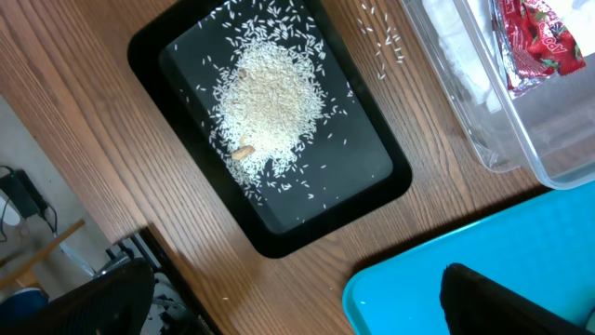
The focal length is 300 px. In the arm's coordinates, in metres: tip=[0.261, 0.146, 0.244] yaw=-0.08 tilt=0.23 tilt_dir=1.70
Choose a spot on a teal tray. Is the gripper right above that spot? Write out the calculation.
Teal tray: at (527, 247)
Spot straight below the gripper: (308, 147)
Gap right in the picture ≈ 0.260 m
Gap up in the picture ≈ -0.113 m
Picture right, in the arm's axes = (cos(yaw), sin(yaw)) = (cos(-0.08), sin(-0.08)) = (0.997, -0.080)
Picture up, in the arm's axes = (-sin(yaw), cos(yaw)) = (0.080, 0.997)
Move = gap right × picture right + gap up × picture up = 0.260 × (0.997, -0.080) + (-0.113) × (0.080, 0.997) = (0.250, -0.133) m
Goal = tip + move = (0.261, 0.146) + (0.250, -0.133) = (0.511, 0.013) m
Distance to move = √(0.250² + (-0.133)²) = 0.283 m
Lined up (within 0.02 m)? 0.283 ≥ 0.02, so no
